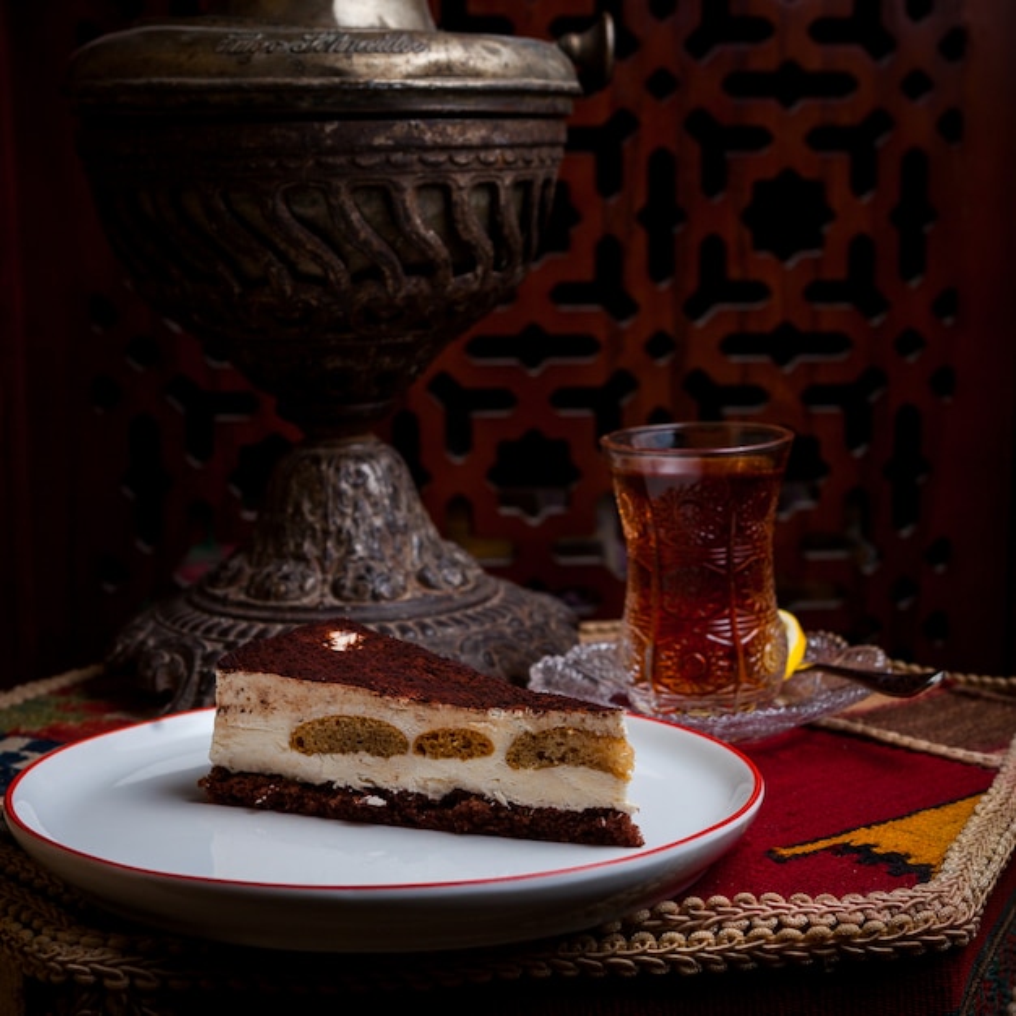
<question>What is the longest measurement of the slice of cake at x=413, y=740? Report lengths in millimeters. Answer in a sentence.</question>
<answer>The actual length of the slice of cake at x=413, y=740 is close to 118 millimeters.</answer>
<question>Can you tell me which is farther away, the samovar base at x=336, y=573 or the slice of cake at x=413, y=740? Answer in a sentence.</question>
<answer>Of the samovar base at x=336, y=573 and the slice of cake at x=413, y=740, the camera is farther from the samovar base.</answer>
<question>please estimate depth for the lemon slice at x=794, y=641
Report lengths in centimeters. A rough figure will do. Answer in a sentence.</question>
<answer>Seen from the camera, the lemon slice at x=794, y=641 lies at a depth of 83 centimeters.</answer>
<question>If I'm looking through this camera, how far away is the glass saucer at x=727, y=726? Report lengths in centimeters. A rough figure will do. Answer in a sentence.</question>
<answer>Along the camera's viewing axis, the glass saucer at x=727, y=726 is 77 centimeters out.</answer>
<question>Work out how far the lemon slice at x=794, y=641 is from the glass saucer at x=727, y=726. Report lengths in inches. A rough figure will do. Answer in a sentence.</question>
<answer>The 3D distance between the lemon slice at x=794, y=641 and the glass saucer at x=727, y=726 comes to 3 inches.</answer>
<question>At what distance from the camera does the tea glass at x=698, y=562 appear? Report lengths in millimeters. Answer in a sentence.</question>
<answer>The tea glass at x=698, y=562 lies at roughly 788 millimeters from the camera.</answer>
